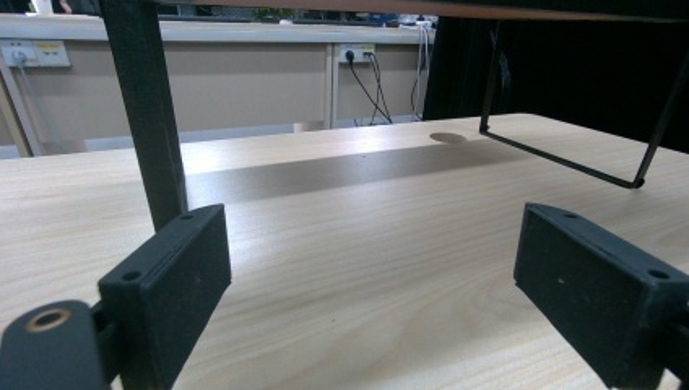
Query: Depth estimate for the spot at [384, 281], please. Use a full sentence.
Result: The spot at [384, 281] is at a depth of 19.2 cm.
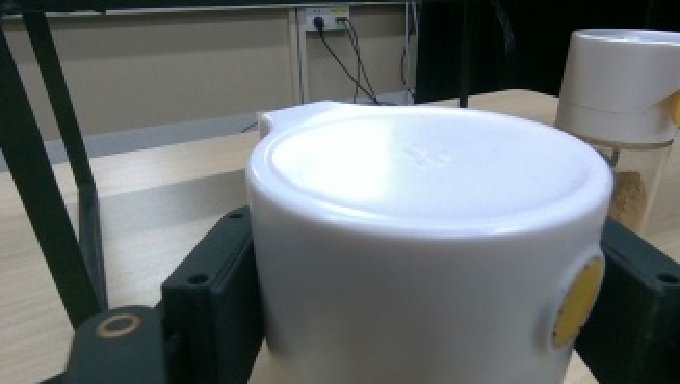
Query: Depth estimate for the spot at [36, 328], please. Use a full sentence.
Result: The spot at [36, 328] is at a depth of 23.2 cm.
